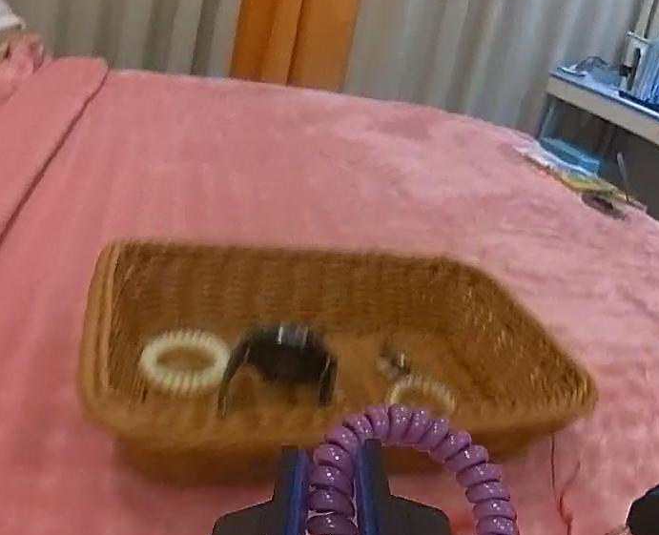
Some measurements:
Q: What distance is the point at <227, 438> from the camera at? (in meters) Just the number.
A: 0.235
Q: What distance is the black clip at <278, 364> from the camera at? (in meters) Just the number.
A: 0.317
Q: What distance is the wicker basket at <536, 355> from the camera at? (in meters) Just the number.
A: 0.369
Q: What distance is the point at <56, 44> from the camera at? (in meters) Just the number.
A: 1.742
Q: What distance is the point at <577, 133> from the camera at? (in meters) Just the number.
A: 2.370
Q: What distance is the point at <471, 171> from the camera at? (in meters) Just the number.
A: 1.003
